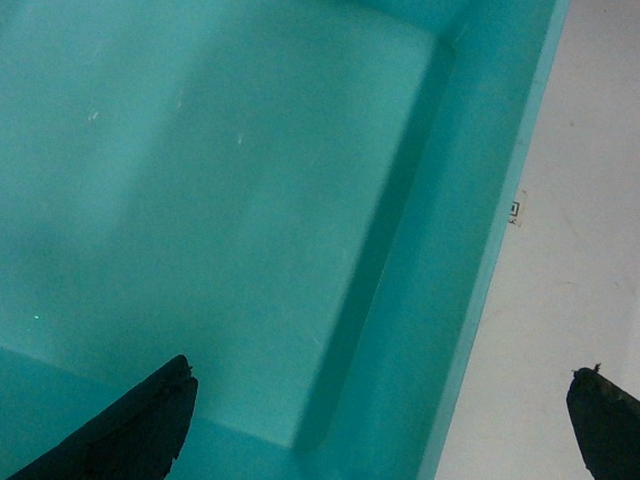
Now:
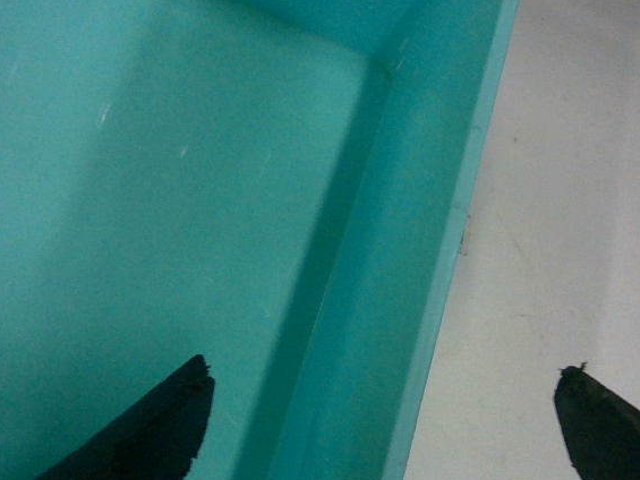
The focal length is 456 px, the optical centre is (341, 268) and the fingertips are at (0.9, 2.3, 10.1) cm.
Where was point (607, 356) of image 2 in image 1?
out of view
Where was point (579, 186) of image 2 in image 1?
[629, 167]
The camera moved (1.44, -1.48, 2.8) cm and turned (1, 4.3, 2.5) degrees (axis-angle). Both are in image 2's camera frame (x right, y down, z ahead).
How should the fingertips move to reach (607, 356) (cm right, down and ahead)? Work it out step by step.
Same point in image 1: out of view, so can't triangulate
Depth by eye ≈ 21.3 cm
Right of the camera = (x - centre x) × depth / focal length = (607 - 341) × 21.3 / 456 = 12.4 cm
Down from the camera = (y - centre y) × depth / focal length = (356 - 268) × 21.3 / 456 = 4.1 cm
From the fingertips = (right, down, depth) - fingertips = (12.4, 4.1, 21.3) - (0.9, 2.3, 10.1) = (11.5, 1.8, 11.2) cm
Would the fingertips close on that exact spot? no
